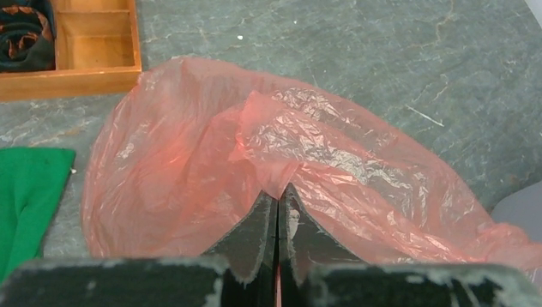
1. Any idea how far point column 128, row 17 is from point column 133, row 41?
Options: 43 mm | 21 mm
43 mm
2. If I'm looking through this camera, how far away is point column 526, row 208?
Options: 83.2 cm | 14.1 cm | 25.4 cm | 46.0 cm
46.0 cm
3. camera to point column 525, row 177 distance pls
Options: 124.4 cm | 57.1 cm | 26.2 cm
57.1 cm
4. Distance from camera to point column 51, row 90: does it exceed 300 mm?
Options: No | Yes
Yes
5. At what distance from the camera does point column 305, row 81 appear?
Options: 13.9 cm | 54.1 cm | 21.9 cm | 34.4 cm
54.1 cm
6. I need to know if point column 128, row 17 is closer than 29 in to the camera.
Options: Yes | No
Yes
